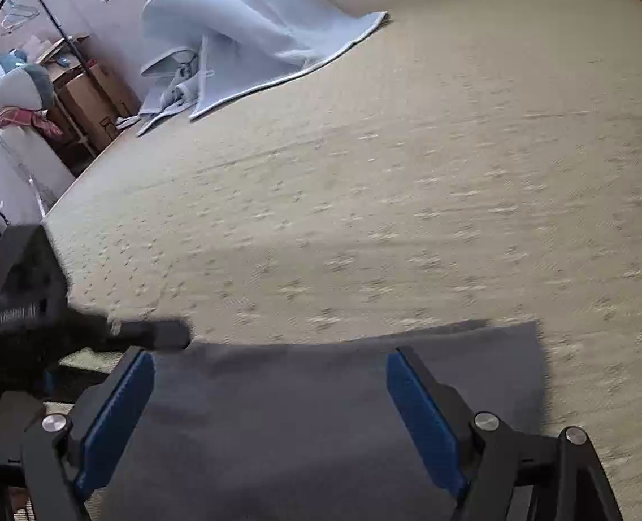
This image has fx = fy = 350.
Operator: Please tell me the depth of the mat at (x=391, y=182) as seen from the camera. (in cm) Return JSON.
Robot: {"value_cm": 30.0}
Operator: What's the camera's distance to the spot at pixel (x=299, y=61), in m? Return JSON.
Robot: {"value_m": 0.625}
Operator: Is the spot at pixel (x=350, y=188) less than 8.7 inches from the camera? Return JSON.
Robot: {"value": false}
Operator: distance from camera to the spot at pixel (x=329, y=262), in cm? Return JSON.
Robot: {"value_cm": 26.3}
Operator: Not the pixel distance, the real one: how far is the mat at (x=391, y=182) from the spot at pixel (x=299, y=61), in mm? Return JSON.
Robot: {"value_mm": 478}
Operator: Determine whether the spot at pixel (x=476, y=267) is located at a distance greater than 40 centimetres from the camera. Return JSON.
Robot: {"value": false}
